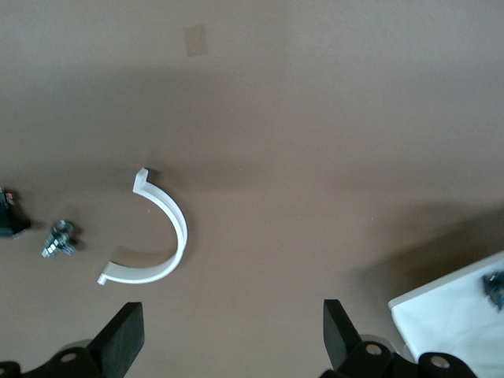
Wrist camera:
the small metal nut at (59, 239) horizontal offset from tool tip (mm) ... left: 264
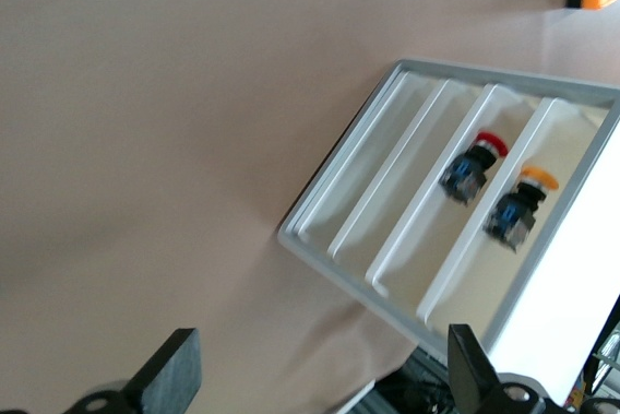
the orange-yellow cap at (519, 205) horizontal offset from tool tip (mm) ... right: 167
